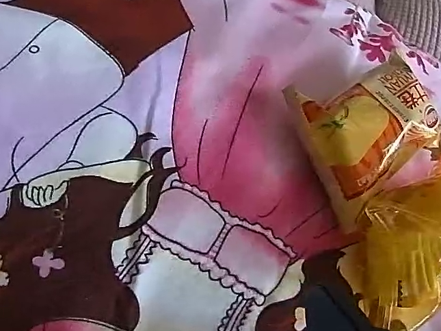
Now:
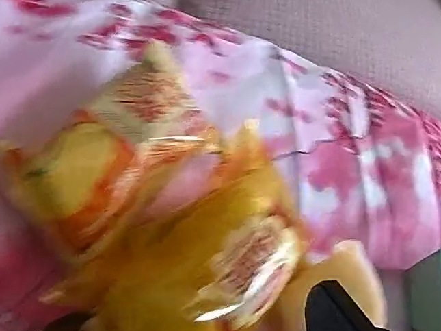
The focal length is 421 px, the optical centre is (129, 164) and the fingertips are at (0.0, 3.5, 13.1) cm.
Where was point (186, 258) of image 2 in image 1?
[440, 213]
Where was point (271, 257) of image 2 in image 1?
out of view
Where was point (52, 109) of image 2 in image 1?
[317, 81]
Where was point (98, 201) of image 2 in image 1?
[372, 159]
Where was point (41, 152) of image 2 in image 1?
[328, 110]
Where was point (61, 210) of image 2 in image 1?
[345, 159]
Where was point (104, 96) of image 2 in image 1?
[375, 80]
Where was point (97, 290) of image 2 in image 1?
[357, 231]
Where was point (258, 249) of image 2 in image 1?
out of view
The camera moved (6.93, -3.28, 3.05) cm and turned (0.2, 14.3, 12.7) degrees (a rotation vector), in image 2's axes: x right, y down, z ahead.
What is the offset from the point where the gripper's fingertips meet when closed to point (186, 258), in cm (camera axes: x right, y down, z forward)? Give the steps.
In image 1: (440, 213)
Lens distortion: too large to triangulate
Depth ≈ 12.5 cm
Right of the camera = (x - centre x) * depth / focal length = (186 - 129) * 12.5 / 421 = 1.7 cm
Down from the camera = (y - centre y) * depth / focal length = (258 - 164) * 12.5 / 421 = 2.8 cm
Offset = (right, down, depth) - fingertips = (1.7, 2.8, 12.5) - (0.0, 3.5, 13.1) = (1.7, -0.7, -0.6) cm
Is that point where the fingertips would close? yes
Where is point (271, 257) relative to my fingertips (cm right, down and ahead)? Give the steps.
In image 1: out of view, so can't triangulate
Depth ≈ 12.9 cm
Right of the camera ≈ 4.6 cm
Down from the camera ≈ 3.0 cm
Offset = (right, down, depth) - fingertips = (4.6, 3.0, 12.9) - (0.0, 3.5, 13.1) = (4.6, -0.5, -0.2) cm
Is that point where the fingertips would close? maybe
